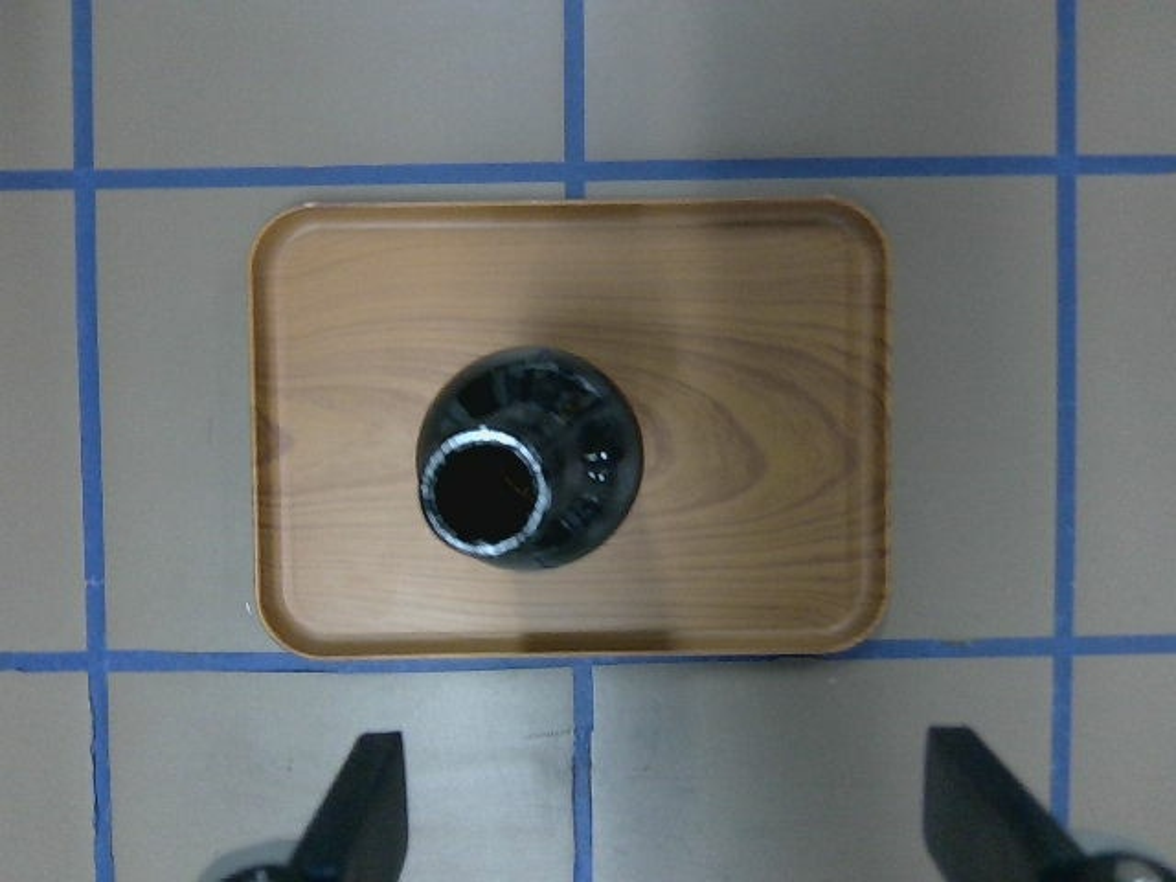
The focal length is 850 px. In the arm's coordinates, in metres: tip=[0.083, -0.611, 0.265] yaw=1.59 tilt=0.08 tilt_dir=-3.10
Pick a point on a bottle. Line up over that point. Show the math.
Bottle: pixel (528, 445)
Spot straight below the gripper: (619, 545)
Offset right in the image ~ -0.029 m
Offset up in the image ~ 0.056 m
Image right, in the arm's axes = (cos(yaw), sin(yaw)) = (cos(1.59), sin(1.59)) = (-0.019, 1.000)
Image up, in the arm's axes = (-sin(yaw), cos(yaw)) = (-1.000, -0.019)
Move = offset right * image right + offset up * image up = -0.029 * (-0.019, 1.000) + 0.056 * (-1.000, -0.019) = (-0.055, -0.030) m
Goal = tip + move = (0.083, -0.611) + (-0.055, -0.030) = (0.028, -0.641) m
Distance to move = sqrt((-0.055)**2 + (-0.030)**2) = 0.063 m
Lined up already (within 0.02 m)? 0.063 >= 0.02, so no
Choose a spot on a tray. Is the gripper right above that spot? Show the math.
Tray: pixel (732, 316)
Spot straight below the gripper: (619, 545)
Offset right in the image ~ 0.057 m
Offset up in the image ~ 0.113 m
Image right, in the arm's axes = (cos(yaw), sin(yaw)) = (cos(1.59), sin(1.59)) = (-0.019, 1.000)
Image up, in the arm's axes = (-sin(yaw), cos(yaw)) = (-1.000, -0.019)
Move = offset right * image right + offset up * image up = 0.057 * (-0.019, 1.000) + 0.113 * (-1.000, -0.019) = (-0.114, 0.055) m
Goal = tip + move = (0.083, -0.611) + (-0.114, 0.055) = (-0.031, -0.556) m
Distance to move = sqrt((-0.114)**2 + 0.055**2) = 0.127 m
Lined up (within 0.02 m)? 0.127 >= 0.02, so no
